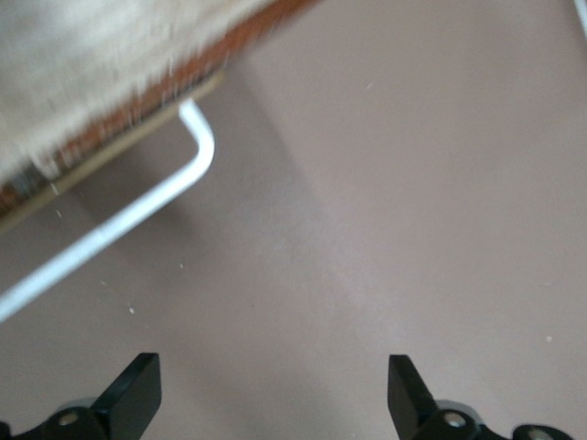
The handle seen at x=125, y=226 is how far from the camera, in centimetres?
Roughly 31.8 centimetres from the viewpoint.

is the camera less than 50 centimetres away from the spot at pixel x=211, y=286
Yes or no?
yes

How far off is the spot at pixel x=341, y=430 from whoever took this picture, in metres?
0.406 metres from the camera.

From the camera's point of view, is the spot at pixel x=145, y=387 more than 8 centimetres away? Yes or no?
yes

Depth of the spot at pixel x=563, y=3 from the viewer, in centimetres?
About 42.0 centimetres from the camera.

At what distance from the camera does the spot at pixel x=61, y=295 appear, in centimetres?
31.0 centimetres from the camera.

